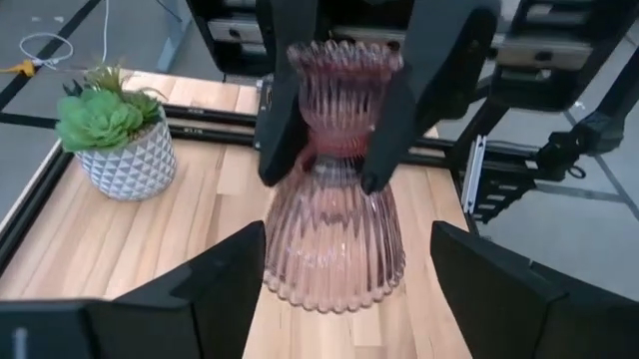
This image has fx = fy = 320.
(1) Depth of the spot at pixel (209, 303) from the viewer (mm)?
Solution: It's roughly 65 millimeters from the lens.
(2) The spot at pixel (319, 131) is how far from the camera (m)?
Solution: Roughly 0.115 meters.
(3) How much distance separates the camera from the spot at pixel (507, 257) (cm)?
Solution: Around 7.7 centimeters.
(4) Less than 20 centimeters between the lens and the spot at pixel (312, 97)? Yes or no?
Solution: Yes
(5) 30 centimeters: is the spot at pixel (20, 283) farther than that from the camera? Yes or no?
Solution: Yes
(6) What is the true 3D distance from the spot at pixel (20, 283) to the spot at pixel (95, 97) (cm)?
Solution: Close to 26.6 centimeters.
